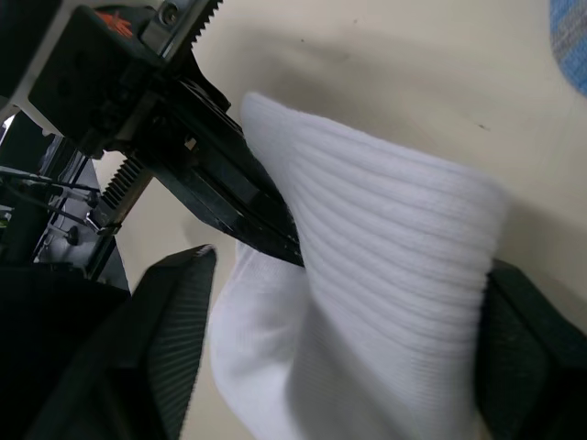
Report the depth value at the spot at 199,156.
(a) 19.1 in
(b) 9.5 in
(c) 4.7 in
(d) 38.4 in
c

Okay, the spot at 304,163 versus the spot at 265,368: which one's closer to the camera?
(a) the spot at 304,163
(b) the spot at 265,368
a

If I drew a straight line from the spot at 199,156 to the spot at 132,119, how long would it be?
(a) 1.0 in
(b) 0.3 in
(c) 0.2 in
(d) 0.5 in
a

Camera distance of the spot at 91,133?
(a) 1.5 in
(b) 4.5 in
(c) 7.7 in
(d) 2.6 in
b

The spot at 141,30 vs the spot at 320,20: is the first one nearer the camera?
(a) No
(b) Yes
b

